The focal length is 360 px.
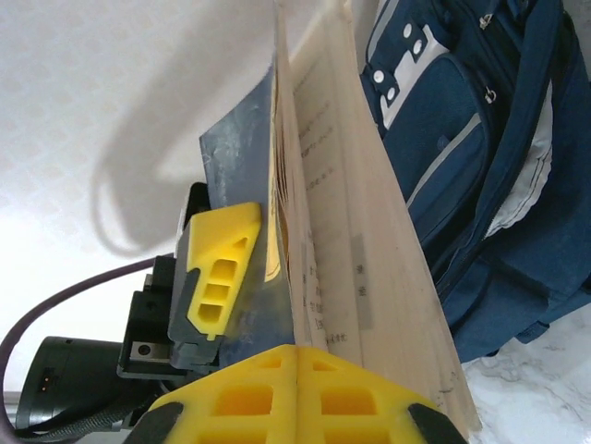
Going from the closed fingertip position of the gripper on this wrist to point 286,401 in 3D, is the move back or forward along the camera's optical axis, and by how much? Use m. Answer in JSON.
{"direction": "back", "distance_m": 0.029}

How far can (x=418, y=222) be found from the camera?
34.5cm

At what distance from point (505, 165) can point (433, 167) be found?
0.084 meters

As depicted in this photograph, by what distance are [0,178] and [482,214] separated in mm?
752

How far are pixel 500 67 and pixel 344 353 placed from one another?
0.283m

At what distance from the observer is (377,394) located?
68mm

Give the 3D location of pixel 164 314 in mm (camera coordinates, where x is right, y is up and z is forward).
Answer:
(-71, -48, 196)

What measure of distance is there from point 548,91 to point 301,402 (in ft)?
0.954

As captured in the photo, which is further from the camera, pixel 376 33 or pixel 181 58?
pixel 181 58

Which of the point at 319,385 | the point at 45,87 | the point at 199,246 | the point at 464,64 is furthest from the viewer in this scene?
the point at 45,87

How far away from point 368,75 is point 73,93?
1.693 ft

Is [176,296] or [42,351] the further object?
[42,351]

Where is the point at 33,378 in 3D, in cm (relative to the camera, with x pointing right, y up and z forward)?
(-14.4, -8.5, 19.8)

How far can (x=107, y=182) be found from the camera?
0.680m

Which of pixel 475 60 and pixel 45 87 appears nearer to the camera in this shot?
pixel 475 60

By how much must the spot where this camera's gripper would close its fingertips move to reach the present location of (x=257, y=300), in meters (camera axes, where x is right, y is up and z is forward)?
(-0.016, 0.005, 0.056)

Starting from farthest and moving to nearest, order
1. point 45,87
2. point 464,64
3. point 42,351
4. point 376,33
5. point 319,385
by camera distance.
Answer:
point 45,87 > point 376,33 > point 464,64 > point 42,351 > point 319,385

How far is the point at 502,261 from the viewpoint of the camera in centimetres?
26.6

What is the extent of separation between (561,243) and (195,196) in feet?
0.832

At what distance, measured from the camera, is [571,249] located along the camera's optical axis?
245 millimetres

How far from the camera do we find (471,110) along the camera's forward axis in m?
0.291

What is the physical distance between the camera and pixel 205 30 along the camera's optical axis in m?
0.684

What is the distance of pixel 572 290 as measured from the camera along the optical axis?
0.827 feet

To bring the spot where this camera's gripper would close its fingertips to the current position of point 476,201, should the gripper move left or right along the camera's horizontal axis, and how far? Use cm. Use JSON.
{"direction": "right", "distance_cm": 13.9}

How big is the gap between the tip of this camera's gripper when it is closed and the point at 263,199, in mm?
83

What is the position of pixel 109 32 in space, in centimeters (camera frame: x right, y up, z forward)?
(-33.1, 34.2, 64.1)

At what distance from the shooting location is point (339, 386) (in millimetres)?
71
